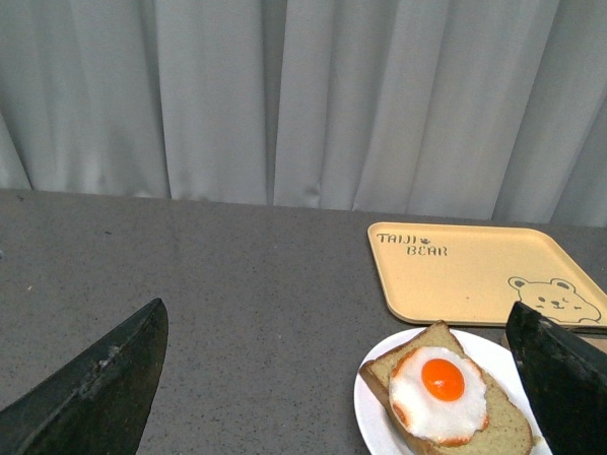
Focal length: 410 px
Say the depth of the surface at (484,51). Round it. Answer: The depth is 59 centimetres.
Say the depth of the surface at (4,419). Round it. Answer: The depth is 6 centimetres.
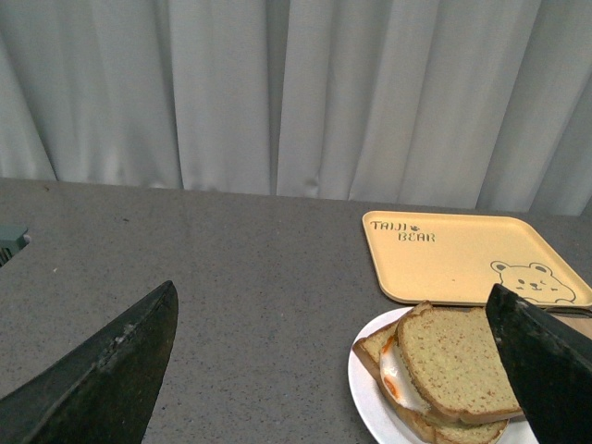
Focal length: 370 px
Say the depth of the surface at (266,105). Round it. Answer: The depth is 64 centimetres.
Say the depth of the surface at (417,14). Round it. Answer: The depth is 54 centimetres.
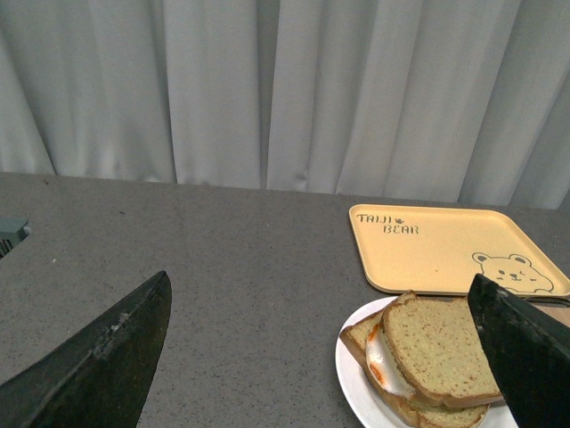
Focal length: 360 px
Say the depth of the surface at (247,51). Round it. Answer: The depth is 59 centimetres.
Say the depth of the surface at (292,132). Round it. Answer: The depth is 66 centimetres.
